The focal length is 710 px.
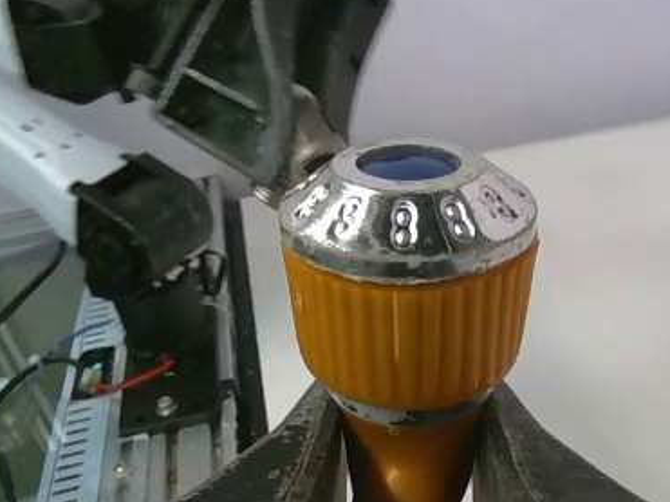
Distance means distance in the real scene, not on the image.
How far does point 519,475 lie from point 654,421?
0.405 m

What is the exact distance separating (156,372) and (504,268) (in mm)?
479

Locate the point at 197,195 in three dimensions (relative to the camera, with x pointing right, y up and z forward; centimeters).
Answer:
(-9.7, 3.8, 52.5)

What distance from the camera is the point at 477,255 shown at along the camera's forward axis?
0.297 feet

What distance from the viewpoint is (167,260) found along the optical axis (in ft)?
1.631

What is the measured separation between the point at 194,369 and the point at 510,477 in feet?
1.558

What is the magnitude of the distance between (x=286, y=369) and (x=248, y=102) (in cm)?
29.9

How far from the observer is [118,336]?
0.605m

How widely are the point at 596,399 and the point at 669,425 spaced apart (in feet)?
0.164

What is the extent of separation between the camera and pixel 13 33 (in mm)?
427

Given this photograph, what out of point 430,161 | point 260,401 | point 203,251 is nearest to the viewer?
point 430,161

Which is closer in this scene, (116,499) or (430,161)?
(430,161)

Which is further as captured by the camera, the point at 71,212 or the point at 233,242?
the point at 233,242

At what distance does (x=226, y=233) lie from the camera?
0.738 metres

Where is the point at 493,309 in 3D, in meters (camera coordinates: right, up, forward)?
(0.022, -0.008, 0.095)

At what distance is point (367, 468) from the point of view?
11.0 cm

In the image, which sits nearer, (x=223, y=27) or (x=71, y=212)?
(x=223, y=27)

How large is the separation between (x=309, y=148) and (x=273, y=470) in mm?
179

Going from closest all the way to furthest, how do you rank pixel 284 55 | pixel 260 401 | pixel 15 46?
pixel 284 55, pixel 15 46, pixel 260 401

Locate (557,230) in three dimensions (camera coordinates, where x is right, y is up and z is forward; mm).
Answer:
(210, 20, 654)

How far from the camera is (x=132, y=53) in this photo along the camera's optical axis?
402mm

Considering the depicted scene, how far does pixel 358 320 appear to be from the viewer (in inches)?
3.76

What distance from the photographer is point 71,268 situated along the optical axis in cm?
78.6
